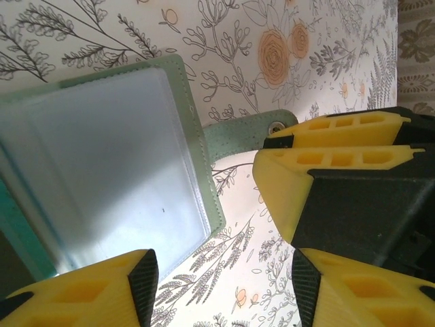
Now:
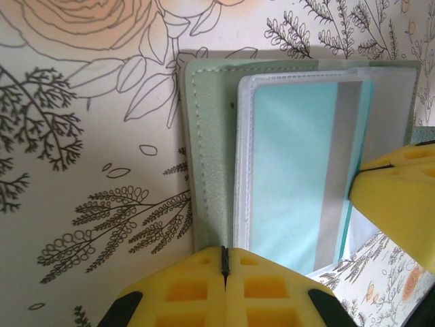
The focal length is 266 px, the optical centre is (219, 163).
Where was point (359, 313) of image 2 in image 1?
[234, 323]
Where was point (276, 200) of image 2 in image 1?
out of view
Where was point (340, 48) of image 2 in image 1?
[18, 69]
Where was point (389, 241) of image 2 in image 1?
[250, 239]
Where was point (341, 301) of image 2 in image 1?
[192, 326]
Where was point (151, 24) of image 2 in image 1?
out of view
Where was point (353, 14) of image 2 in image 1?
[23, 22]
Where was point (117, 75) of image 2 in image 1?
out of view
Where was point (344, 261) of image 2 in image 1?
[172, 289]
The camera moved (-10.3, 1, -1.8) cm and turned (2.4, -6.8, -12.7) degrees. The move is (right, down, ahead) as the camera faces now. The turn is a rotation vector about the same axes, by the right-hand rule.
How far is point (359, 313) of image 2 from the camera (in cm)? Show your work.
In image 1: (234, 323)
Lens distortion: small
Without the rotation = (234, 323) rotated by (-2.4, 6.8, 12.7) degrees = (228, 342)
Parallax in x = 228 - 359 = -131 px
Pixels from centre = 228 - 219 = 9 px
Depth = (focal length × move right - pixels from centre × move ahead) / parallax = (266 × (-10.3) - 9 × (-1.8)) / (-131) = (-2739.8 - (-16.2)) / (-131) = -2723.6 / (-131) = 20.8 cm
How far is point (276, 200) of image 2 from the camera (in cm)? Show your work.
In image 1: out of view, so can't triangulate
Estimated depth ≈ 10.1 cm
